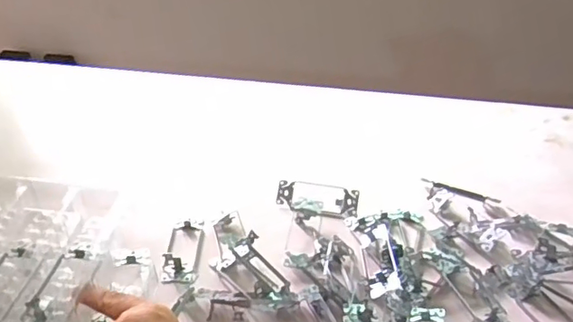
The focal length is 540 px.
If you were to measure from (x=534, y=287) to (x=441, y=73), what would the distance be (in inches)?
55.32

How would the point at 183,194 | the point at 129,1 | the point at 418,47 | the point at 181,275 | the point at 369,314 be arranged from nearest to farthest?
the point at 369,314
the point at 181,275
the point at 183,194
the point at 129,1
the point at 418,47

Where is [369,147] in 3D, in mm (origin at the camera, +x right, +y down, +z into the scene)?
(122, -19, 796)

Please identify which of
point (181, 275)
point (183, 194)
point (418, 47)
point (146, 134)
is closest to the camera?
point (181, 275)

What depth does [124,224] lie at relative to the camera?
0.657 m

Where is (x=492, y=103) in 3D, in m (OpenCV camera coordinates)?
(0.334, -0.093, 0.879)

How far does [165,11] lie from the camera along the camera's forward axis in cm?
170.3

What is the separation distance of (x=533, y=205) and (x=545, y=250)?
0.124 metres

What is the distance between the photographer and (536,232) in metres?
0.675

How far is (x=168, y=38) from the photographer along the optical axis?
5.734 feet

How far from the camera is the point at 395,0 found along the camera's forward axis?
1781 mm

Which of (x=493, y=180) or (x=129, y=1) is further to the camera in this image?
(x=129, y=1)

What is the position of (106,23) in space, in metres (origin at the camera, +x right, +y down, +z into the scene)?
(-0.574, -0.439, 1.724)

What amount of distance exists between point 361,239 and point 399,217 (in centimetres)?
6.6

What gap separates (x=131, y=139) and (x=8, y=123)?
198mm

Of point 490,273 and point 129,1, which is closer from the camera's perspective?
point 490,273

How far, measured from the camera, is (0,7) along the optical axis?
5.419 feet

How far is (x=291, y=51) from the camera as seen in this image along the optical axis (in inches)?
73.23

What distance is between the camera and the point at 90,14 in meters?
1.701

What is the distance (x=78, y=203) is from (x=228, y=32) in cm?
132.6

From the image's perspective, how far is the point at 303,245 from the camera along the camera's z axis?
648mm

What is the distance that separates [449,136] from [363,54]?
3.826ft

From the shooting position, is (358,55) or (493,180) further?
(358,55)
